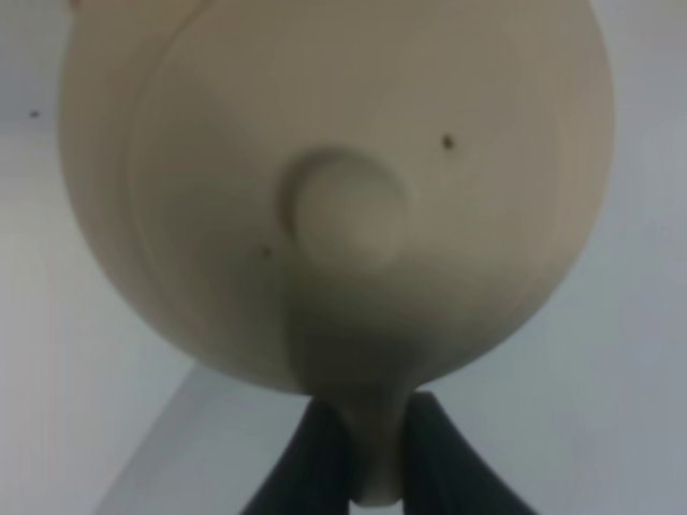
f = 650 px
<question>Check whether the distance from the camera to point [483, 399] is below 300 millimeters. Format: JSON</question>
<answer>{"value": false}</answer>
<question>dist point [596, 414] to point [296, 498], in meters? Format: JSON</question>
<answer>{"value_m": 0.398}</answer>
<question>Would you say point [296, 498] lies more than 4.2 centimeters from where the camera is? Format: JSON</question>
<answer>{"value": true}</answer>
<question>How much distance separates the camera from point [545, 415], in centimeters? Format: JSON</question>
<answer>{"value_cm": 43.7}</answer>
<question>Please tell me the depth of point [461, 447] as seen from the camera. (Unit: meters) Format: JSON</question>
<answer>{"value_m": 0.096}</answer>
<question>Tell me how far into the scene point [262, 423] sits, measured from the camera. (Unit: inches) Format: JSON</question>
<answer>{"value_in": 18.6}</answer>
